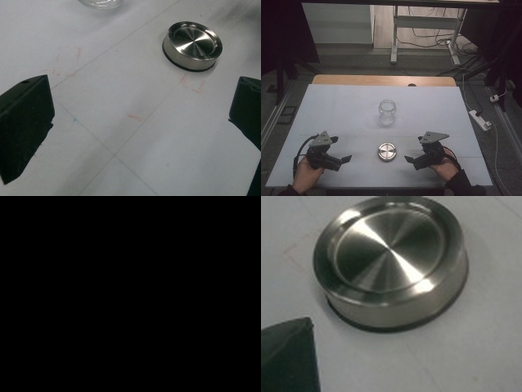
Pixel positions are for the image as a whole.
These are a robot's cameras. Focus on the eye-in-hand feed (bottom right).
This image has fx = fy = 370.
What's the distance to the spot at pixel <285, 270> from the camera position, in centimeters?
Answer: The camera is 21.2 cm from the spot at pixel <285, 270>.
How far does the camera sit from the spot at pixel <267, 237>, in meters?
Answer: Roughly 0.230 m.
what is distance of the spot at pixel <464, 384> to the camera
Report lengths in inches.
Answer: I'd say 5.9 in.
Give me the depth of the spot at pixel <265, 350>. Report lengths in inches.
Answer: It's about 3.0 in away.
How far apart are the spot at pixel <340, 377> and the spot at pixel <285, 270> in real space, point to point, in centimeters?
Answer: My estimate is 7.4 cm.
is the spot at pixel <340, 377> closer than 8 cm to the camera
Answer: no
